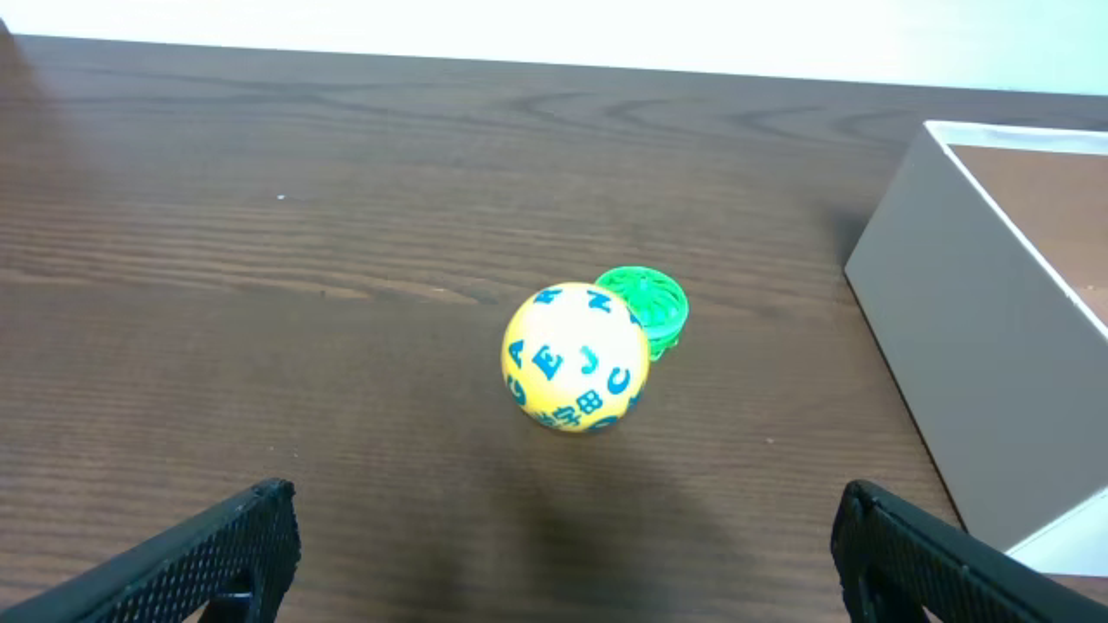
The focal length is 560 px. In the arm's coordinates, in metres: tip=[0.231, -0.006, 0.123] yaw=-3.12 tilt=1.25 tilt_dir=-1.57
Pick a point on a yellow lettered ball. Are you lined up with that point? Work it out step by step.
Yellow lettered ball: pixel (575, 352)
Spot straight below the gripper: below the image
Offset right in the image ≈ 0.011 m
Offset up in the image ≈ 0.104 m
Image right, in the arm's axes = (cos(yaw), sin(yaw)) = (cos(-3.12), sin(-3.12)) = (-1.000, -0.022)
Image up, in the arm's axes = (-sin(yaw), cos(yaw)) = (0.022, -1.000)
Move = offset right × image right + offset up × image up = 0.011 × (-1.000, -0.022) + 0.104 × (0.022, -1.000) = (-0.009, -0.104) m
Goal = tip + move = (0.231, -0.006) + (-0.009, -0.104) = (0.222, -0.110) m
Distance to move = √((-0.009)² + (-0.104)²) = 0.104 m
Lined up (within 0.02 m)? 0.104 ≥ 0.02, so no
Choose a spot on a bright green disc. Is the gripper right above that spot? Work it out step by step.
Bright green disc: pixel (651, 293)
Spot straight below the gripper: below the image
Offset right in the image ≈ 0.054 m
Offset up in the image ≈ 0.170 m
Image right, in the arm's axes = (cos(yaw), sin(yaw)) = (cos(-3.12), sin(-3.12)) = (-1.000, -0.022)
Image up, in the arm's axes = (-sin(yaw), cos(yaw)) = (0.022, -1.000)
Move = offset right × image right + offset up × image up = 0.054 × (-1.000, -0.022) + 0.170 × (0.022, -1.000) = (-0.050, -0.171) m
Goal = tip + move = (0.231, -0.006) + (-0.050, -0.171) = (0.181, -0.177) m
Distance to move = √((-0.050)² + (-0.171)²) = 0.178 m
Lined up (within 0.02 m)? 0.178 ≥ 0.02, so no
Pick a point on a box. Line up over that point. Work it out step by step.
Box: pixel (979, 260)
Spot straight below the gripper: below the image
Offset right in the image ≈ 0.182 m
Offset up in the image ≈ 0.141 m
Image right, in the arm's axes = (cos(yaw), sin(yaw)) = (cos(-3.12), sin(-3.12)) = (-1.000, -0.022)
Image up, in the arm's axes = (-sin(yaw), cos(yaw)) = (0.022, -1.000)
Move = offset right × image right + offset up × image up = 0.182 × (-1.000, -0.022) + 0.141 × (0.022, -1.000) = (-0.179, -0.145) m
Goal = tip + move = (0.231, -0.006) + (-0.179, -0.145) = (0.052, -0.151) m
Distance to move = √((-0.179)² + (-0.145)²) = 0.230 m
Lined up before the move (within 0.02 m)? 0.230 ≥ 0.02, so no
